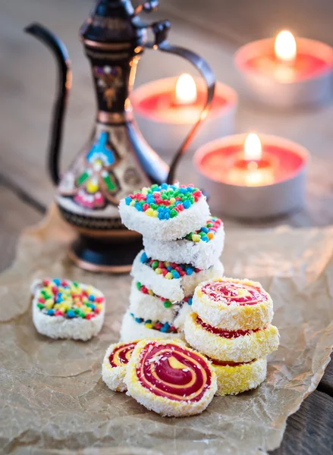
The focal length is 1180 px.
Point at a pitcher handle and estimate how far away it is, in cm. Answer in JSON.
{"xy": [204, 73], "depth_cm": 37.8}
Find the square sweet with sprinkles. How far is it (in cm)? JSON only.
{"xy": [164, 211], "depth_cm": 32.8}
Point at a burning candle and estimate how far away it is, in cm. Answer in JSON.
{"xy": [252, 174], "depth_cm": 44.5}
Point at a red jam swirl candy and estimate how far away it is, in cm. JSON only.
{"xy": [170, 378], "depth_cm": 31.8}
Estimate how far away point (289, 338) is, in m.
0.360
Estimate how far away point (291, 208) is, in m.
0.447
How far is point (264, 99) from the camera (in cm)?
53.4
